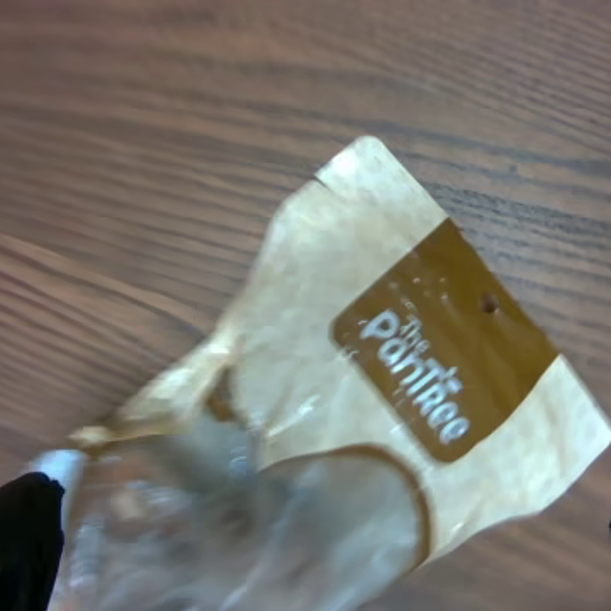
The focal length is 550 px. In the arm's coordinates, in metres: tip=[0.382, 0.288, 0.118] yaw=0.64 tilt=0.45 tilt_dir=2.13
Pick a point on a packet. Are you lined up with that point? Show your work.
Packet: pixel (375, 421)
Spot straight below the gripper: (337, 395)
Gap right in the image ≈ 0.015 m
Gap up in the image ≈ -0.010 m
Image right, in the arm's axes = (cos(yaw), sin(yaw)) = (cos(0.64), sin(0.64)) = (0.802, 0.597)
Image up, in the arm's axes = (-sin(yaw), cos(yaw)) = (-0.597, 0.802)
Move = gap right · image right + gap up · image up = 0.015 · (0.802, 0.597) + (-0.010) · (-0.597, 0.802) = (0.018, 0.001) m
Target = tip + move = (0.382, 0.288) + (0.018, 0.001) = (0.400, 0.289) m
Distance to move = √(0.018² + 0.001²) = 0.018 m
Lined up (within 0.02 m)? 0.018 < 0.02, so yes
